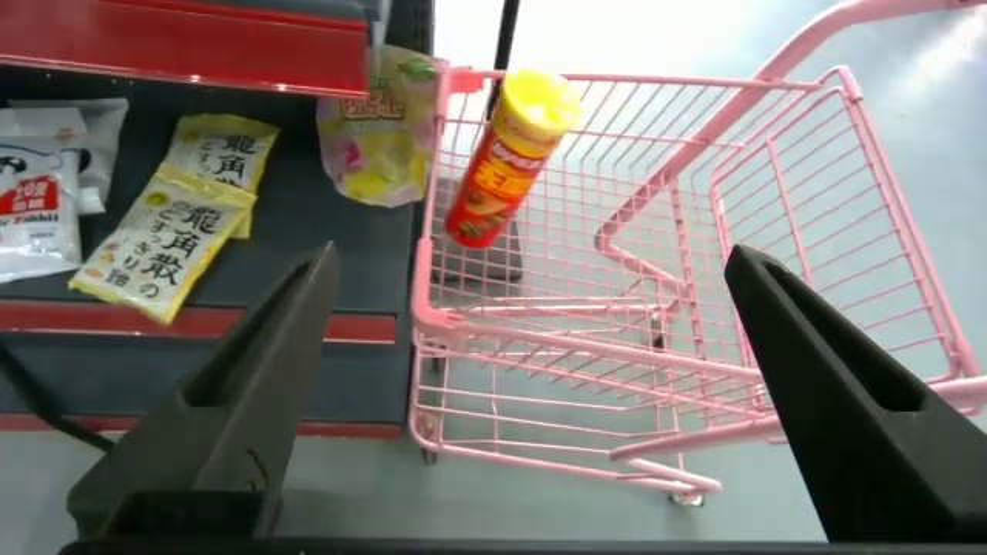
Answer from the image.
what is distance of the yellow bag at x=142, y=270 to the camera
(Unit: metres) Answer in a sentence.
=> The camera is separated from the yellow bag at x=142, y=270 by 0.588 metres.
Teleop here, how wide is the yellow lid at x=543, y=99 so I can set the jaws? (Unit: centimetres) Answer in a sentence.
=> The breadth of the yellow lid at x=543, y=99 is about 6.4 centimetres.
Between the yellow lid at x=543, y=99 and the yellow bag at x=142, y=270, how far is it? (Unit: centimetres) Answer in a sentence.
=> The direct distance between the yellow bag at x=142, y=270 and the yellow lid at x=543, y=99 works out to 49.9 centimetres.
